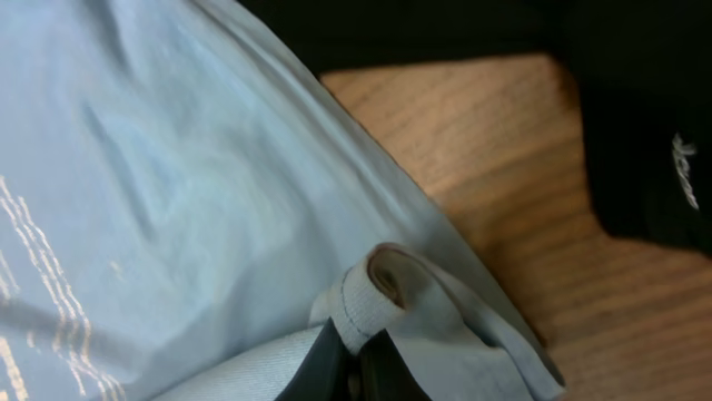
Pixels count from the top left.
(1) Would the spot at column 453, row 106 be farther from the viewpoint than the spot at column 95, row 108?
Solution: nope
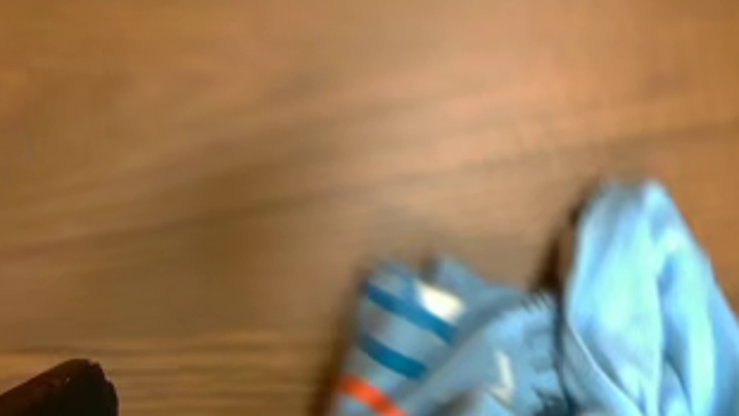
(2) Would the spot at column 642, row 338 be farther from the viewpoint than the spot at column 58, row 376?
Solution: yep
